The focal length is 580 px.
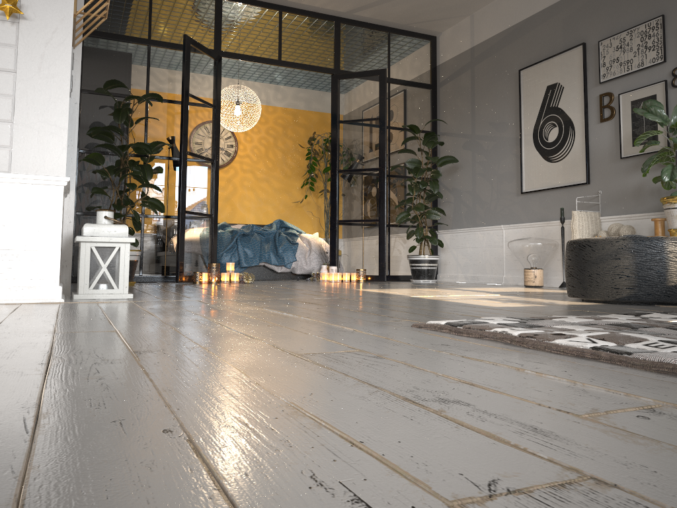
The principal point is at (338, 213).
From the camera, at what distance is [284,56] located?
20.9 ft

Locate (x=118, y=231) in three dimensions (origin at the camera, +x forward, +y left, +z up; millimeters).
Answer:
(3101, 1165, -94)

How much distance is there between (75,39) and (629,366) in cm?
318

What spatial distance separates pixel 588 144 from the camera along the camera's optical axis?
4993 millimetres

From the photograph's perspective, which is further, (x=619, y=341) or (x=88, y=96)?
(x=88, y=96)

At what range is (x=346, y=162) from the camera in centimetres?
645

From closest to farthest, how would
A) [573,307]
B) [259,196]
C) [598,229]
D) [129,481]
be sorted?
1. [129,481]
2. [573,307]
3. [598,229]
4. [259,196]

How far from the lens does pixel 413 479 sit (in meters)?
0.52

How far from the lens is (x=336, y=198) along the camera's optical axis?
6443 mm

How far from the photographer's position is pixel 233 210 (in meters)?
8.70

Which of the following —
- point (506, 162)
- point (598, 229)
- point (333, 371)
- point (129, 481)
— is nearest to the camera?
point (129, 481)

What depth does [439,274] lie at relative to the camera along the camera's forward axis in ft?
22.7

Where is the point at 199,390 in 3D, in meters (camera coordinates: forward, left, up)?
(0.89, 0.21, -0.27)

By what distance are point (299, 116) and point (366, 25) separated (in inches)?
107

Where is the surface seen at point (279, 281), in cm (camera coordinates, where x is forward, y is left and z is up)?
(631, 64, -73)

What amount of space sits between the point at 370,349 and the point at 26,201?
2.12 meters

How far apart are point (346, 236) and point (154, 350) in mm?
5133

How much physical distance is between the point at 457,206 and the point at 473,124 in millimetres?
944

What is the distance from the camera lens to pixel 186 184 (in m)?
5.43

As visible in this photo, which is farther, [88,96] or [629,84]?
[88,96]

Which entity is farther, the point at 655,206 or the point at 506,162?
the point at 506,162

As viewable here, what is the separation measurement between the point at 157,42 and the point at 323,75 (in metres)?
3.29

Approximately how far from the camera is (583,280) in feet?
10.1
